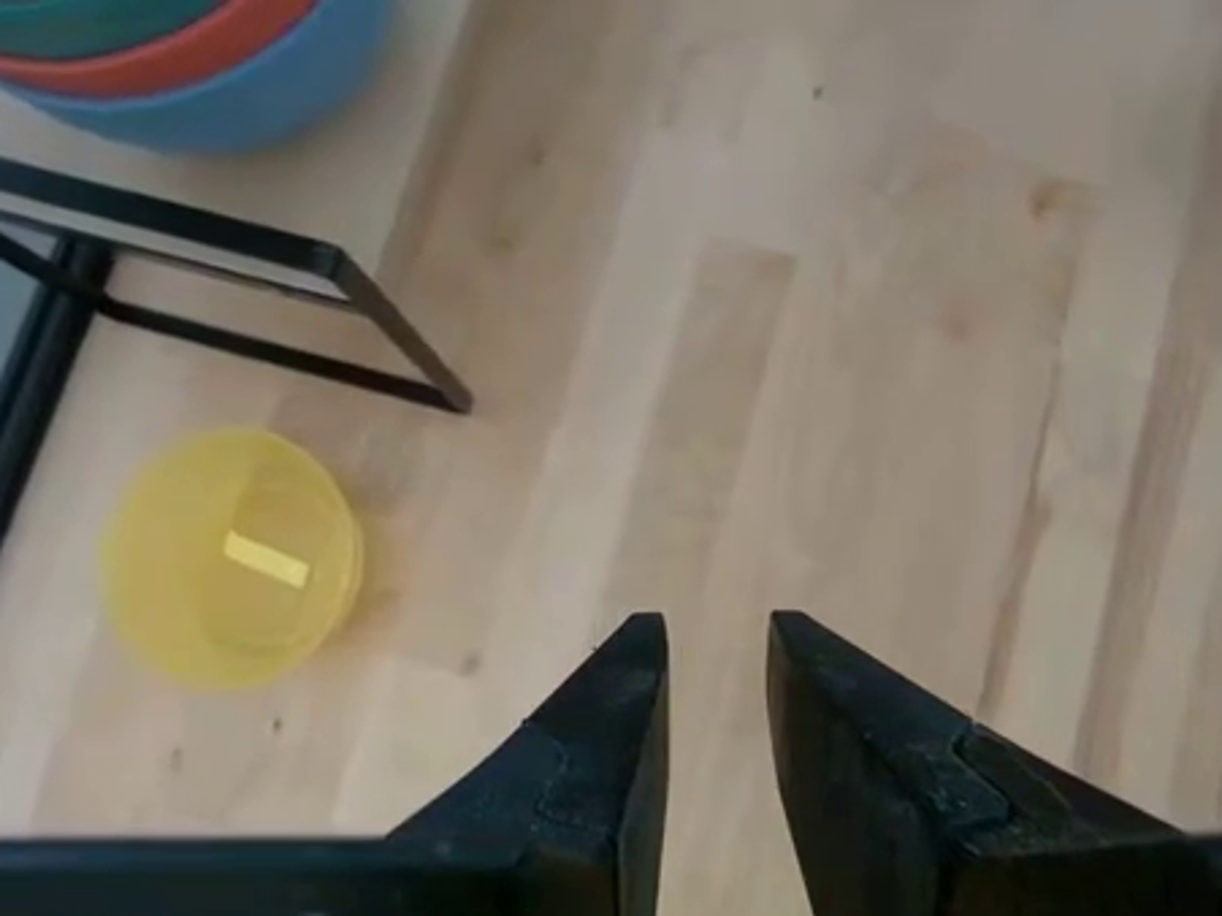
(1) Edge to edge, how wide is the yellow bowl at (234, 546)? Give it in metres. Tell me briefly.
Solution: roughly 0.120 m
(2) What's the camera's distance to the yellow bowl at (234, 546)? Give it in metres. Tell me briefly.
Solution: 0.438 m or so.
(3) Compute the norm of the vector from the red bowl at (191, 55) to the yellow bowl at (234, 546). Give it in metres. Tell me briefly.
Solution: ~0.262 m
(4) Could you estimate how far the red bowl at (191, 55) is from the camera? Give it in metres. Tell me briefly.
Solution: About 0.235 m.
